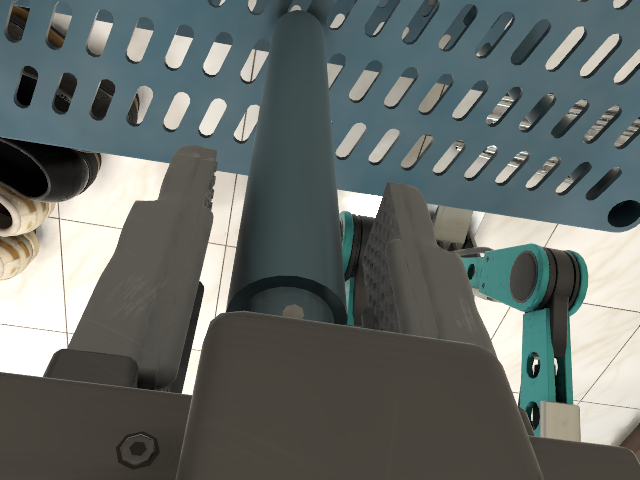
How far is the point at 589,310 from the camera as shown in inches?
46.26

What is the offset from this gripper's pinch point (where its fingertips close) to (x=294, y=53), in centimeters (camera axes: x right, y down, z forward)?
(-0.3, -6.6, 6.9)

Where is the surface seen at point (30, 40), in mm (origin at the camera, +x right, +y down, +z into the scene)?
(-155, -107, 300)

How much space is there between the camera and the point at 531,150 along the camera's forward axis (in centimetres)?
34.5

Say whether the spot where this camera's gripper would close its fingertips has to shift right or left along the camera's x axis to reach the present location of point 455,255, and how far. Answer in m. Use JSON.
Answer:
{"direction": "right", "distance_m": 0.039}

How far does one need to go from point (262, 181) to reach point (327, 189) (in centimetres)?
1.8

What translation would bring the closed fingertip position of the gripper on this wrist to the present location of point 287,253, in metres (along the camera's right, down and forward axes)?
(0.000, 0.012, -0.037)

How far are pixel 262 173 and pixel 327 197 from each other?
0.065 feet

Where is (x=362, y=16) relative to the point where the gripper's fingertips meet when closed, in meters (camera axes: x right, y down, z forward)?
(0.030, -0.109, 0.138)

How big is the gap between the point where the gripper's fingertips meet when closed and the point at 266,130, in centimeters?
3.3

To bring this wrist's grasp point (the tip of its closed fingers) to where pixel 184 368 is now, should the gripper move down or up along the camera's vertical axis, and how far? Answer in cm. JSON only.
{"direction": "down", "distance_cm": 3.6}

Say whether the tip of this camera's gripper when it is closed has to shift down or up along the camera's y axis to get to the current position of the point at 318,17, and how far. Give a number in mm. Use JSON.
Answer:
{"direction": "up", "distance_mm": 108}

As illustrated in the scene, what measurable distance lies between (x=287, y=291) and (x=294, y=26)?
17.8 cm

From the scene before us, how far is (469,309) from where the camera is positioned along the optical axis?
4.53 inches

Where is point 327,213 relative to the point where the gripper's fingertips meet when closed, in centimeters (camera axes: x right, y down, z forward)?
(0.9, 0.3, -1.7)

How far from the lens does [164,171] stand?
95.8cm

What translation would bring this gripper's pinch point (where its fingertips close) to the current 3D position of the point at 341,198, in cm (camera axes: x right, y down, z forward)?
(4.6, -6.5, 83.9)

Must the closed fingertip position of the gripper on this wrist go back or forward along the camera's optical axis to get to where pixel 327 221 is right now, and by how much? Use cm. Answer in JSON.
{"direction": "back", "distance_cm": 2.0}

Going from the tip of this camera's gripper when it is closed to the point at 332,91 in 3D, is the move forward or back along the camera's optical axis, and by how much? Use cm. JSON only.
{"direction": "forward", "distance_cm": 16.2}

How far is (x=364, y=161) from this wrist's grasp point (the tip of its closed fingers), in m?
0.197
